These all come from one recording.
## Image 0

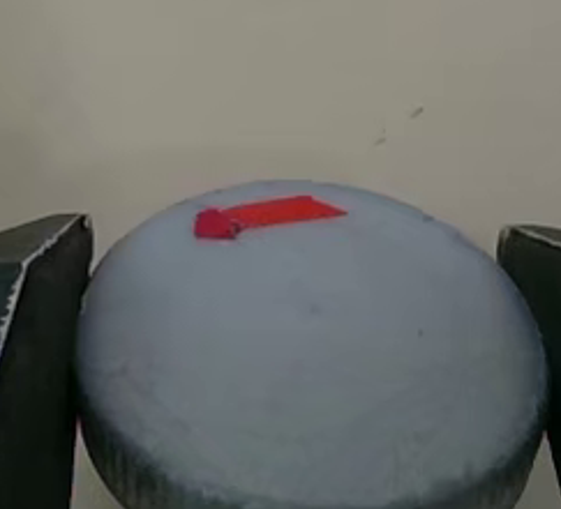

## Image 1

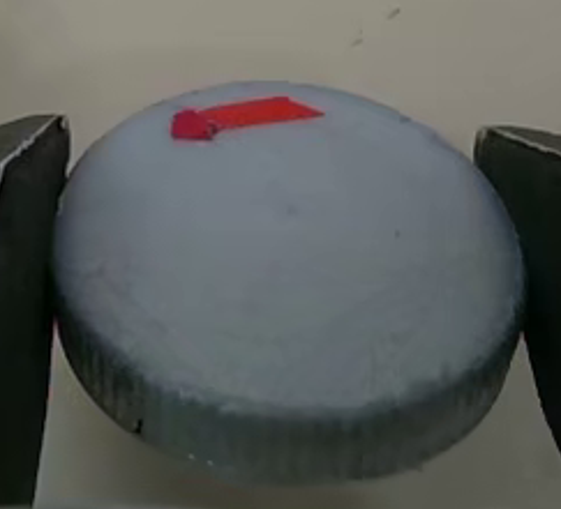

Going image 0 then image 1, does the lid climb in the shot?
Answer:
yes
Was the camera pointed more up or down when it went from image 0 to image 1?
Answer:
down
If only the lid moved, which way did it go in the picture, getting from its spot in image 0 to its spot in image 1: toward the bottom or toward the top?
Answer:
toward the top
